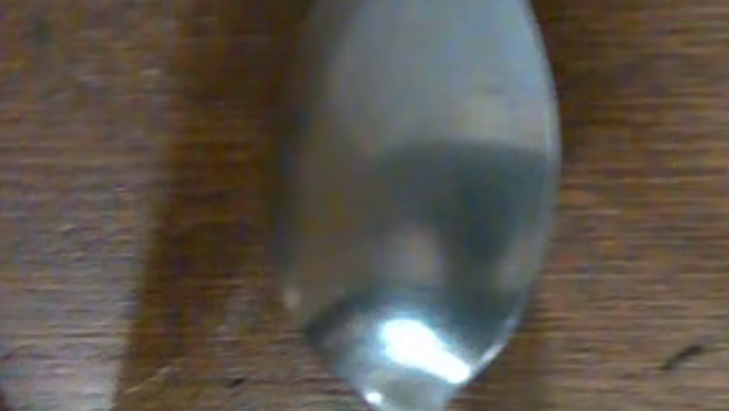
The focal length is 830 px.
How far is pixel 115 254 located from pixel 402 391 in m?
0.036

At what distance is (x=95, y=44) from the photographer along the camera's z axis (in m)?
0.089

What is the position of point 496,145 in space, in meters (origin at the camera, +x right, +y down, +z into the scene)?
(0.012, -0.005, 0.074)

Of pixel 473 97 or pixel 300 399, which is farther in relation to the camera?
pixel 300 399

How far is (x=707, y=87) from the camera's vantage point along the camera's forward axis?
0.259ft

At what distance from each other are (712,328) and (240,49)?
0.058 m

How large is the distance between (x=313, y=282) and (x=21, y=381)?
44mm

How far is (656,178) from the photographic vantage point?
83mm

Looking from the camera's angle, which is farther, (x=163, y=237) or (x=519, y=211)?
(x=163, y=237)

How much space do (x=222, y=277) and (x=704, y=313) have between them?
54mm

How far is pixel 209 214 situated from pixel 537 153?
0.037 m

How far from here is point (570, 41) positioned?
8.0cm

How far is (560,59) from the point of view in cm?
8.1

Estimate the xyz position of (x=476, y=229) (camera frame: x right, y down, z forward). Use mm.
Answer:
(10, 2, 75)

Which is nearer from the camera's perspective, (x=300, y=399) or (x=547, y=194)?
(x=547, y=194)

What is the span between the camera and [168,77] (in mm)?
89

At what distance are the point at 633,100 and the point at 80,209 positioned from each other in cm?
6.0

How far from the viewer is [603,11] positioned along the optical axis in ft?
0.258

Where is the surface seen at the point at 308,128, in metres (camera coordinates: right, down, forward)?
(-0.005, -0.007, 0.080)

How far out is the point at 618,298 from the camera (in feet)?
0.287

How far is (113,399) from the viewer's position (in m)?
0.103
